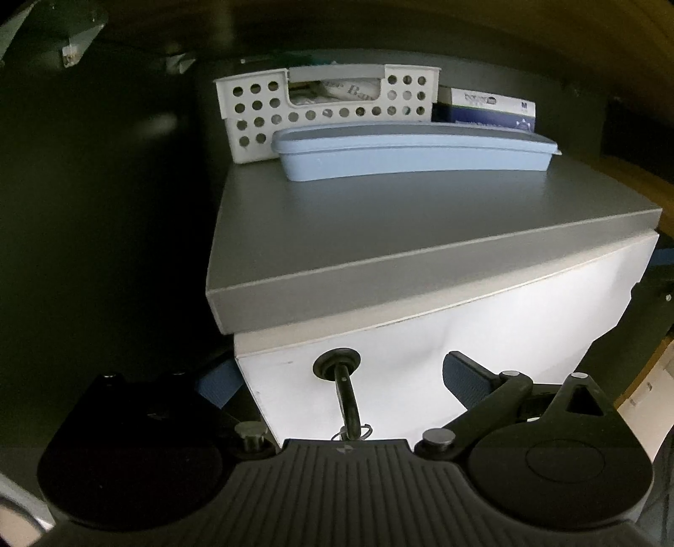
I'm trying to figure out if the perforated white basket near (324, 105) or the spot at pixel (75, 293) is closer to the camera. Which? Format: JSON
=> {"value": "spot at pixel (75, 293)"}
